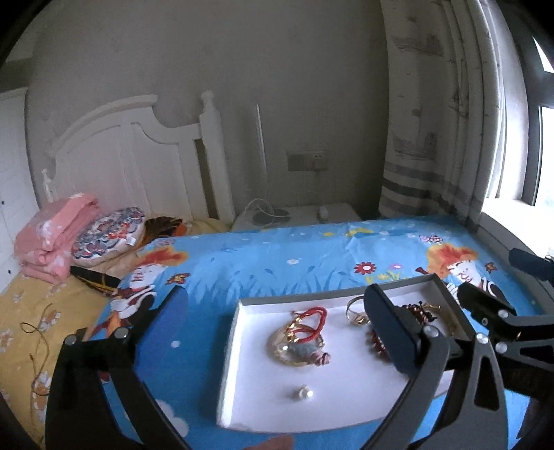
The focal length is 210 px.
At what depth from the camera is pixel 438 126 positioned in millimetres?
467

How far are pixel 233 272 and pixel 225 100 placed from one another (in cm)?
73.7

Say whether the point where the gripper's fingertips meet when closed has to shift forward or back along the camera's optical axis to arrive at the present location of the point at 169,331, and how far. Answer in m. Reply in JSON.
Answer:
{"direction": "back", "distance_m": 0.050}

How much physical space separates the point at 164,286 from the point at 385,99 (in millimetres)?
1034

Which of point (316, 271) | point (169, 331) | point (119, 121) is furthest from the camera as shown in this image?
point (119, 121)

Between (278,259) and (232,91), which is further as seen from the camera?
(232,91)

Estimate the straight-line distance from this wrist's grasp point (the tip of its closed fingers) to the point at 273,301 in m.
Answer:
0.152

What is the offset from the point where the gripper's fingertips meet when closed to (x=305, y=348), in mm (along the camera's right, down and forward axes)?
(33, 99, 78)

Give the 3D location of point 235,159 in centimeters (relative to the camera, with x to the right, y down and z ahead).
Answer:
(-17.6, -29.4, 87.8)

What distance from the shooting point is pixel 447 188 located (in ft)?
1.589

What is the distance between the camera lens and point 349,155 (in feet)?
2.845

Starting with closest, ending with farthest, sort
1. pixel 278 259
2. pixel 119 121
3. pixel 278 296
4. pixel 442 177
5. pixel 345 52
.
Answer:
pixel 278 296
pixel 278 259
pixel 442 177
pixel 345 52
pixel 119 121

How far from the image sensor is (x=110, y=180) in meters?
0.877

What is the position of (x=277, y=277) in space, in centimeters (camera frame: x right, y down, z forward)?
(0.2, 8.3, 35.0)

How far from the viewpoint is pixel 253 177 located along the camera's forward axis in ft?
3.001

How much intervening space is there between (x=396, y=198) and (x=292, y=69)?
651mm

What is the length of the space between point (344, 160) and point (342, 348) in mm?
827

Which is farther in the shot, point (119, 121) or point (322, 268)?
point (119, 121)

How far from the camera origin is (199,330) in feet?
0.851

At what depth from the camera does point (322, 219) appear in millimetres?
799

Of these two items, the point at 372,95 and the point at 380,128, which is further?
the point at 380,128

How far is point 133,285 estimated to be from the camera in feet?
1.103

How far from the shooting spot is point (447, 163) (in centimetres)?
46.4

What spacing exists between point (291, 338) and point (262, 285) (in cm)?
12.5

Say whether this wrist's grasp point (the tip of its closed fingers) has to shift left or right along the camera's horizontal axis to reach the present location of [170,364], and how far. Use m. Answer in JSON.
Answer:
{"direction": "left", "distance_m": 0.136}

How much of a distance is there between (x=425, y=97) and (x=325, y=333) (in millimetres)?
709

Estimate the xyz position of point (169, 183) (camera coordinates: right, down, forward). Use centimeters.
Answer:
(-49.8, -20.9, 89.9)
